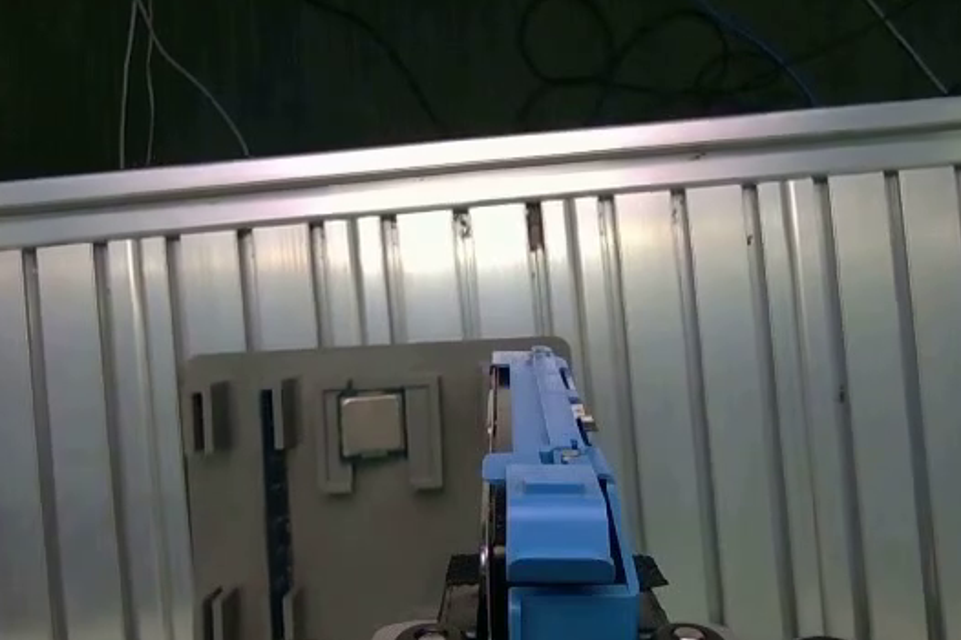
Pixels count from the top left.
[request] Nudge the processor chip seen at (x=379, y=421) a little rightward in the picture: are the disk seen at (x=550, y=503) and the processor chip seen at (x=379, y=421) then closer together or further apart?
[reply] Closer together
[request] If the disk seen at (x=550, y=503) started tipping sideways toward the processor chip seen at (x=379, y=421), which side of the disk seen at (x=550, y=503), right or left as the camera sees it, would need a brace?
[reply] Left
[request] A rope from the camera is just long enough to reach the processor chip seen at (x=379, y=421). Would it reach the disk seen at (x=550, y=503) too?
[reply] Yes
